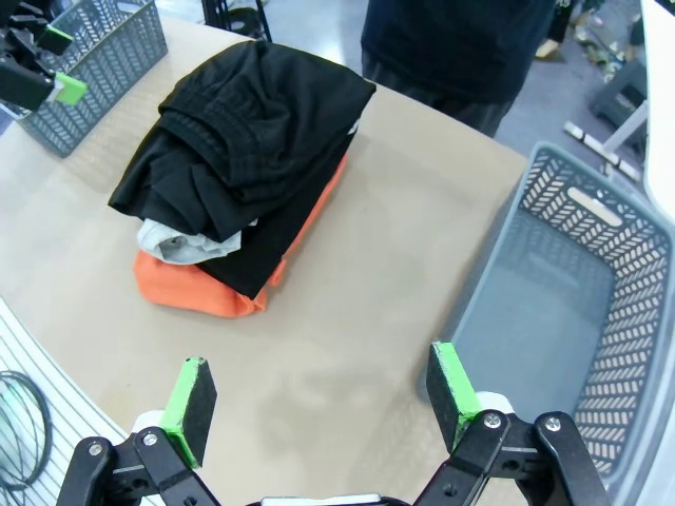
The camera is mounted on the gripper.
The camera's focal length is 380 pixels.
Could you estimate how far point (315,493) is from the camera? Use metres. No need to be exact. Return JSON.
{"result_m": 0.36}
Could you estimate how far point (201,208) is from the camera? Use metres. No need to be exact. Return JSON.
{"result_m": 0.32}
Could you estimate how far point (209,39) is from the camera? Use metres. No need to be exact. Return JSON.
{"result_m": 0.59}
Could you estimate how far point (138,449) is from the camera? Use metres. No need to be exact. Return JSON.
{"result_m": 0.08}
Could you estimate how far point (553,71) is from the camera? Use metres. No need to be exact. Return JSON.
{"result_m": 1.82}
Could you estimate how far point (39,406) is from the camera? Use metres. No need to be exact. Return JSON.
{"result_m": 0.37}
